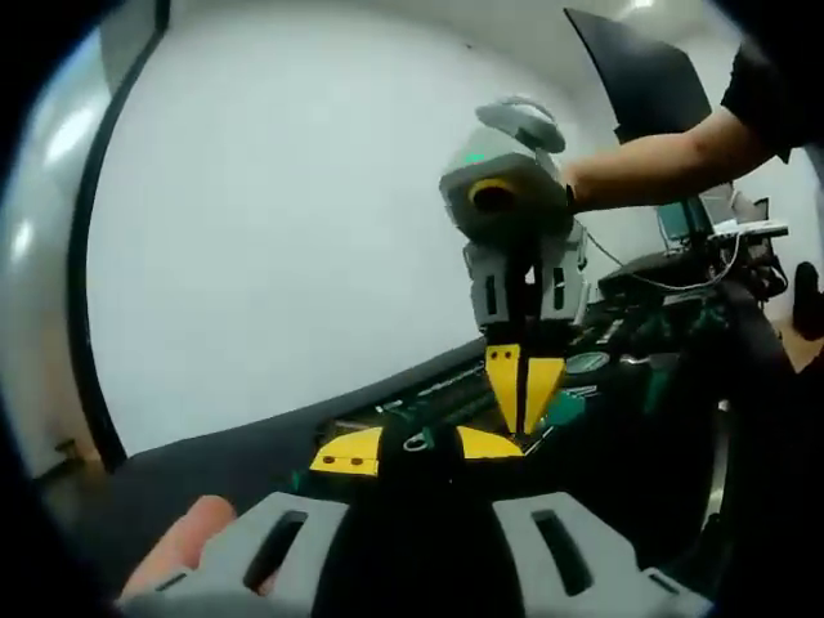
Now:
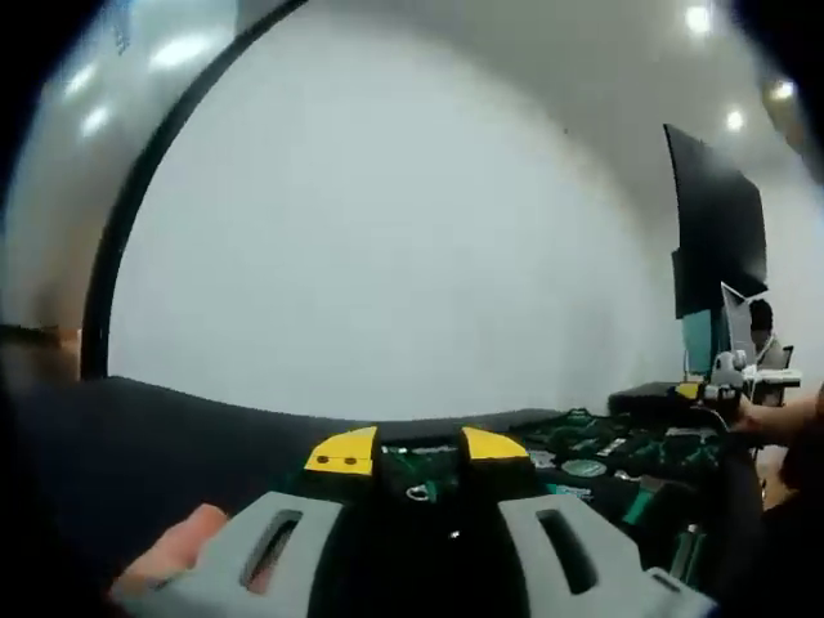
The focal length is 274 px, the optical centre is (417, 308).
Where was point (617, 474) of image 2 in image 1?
[622, 359]
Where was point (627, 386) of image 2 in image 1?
[614, 267]
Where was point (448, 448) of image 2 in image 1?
[441, 384]
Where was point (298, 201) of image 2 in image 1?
[221, 209]
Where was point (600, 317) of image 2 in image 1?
hidden
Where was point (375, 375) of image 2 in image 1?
[356, 340]
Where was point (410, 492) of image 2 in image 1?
[407, 445]
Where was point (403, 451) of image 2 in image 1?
[398, 403]
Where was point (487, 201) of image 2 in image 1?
[406, 134]
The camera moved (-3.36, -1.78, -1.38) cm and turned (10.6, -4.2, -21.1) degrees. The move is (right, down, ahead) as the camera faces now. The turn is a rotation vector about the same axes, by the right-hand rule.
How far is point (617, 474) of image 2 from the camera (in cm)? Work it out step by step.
Same point in image 1: (622, 359)
Lens distortion: too large to triangulate
Estimated depth ≈ 18.6 cm
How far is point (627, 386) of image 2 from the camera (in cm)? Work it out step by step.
Same point in image 1: (614, 267)
Lens distortion: too large to triangulate
Estimated depth ≈ 123.8 cm
